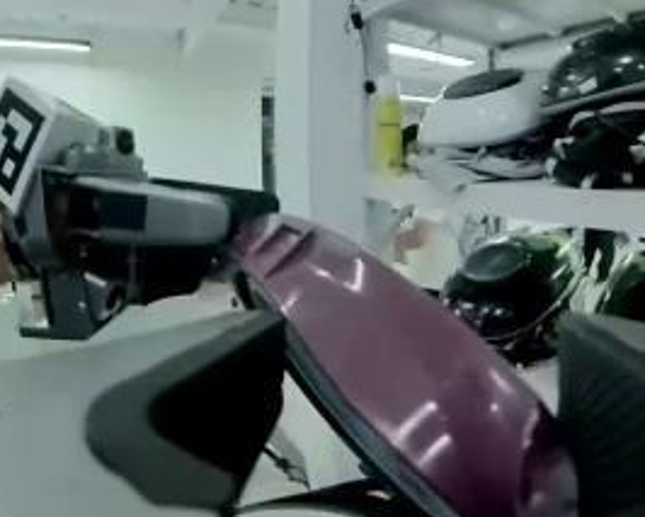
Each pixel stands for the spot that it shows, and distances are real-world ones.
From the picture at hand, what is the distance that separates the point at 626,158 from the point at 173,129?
4.525m

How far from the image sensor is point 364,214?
876 millimetres

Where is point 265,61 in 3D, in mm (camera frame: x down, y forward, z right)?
(-2417, 4285, -832)

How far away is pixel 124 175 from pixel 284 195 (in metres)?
0.733

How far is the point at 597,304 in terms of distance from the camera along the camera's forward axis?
2.065ft

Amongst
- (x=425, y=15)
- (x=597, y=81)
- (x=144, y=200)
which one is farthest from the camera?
(x=425, y=15)

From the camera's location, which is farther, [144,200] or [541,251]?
[541,251]

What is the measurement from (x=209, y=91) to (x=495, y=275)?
4.268 metres

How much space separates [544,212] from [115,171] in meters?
0.493

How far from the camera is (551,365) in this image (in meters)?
0.719

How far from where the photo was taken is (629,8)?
21.45 inches

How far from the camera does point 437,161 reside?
594 mm

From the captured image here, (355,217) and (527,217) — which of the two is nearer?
(527,217)

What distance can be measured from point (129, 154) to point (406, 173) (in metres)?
0.611

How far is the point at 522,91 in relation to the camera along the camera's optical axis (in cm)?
53.3

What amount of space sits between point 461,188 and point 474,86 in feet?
0.719

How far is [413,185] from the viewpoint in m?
0.689

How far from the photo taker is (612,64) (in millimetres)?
315

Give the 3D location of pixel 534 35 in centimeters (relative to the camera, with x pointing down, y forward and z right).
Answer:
(-64.4, 82.4, 62.4)

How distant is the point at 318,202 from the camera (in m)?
0.875

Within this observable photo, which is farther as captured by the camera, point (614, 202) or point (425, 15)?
point (425, 15)

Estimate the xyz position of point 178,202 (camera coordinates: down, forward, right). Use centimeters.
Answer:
(-2.6, 19.6, -7.7)

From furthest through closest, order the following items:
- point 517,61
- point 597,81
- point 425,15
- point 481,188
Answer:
point 517,61 → point 425,15 → point 481,188 → point 597,81
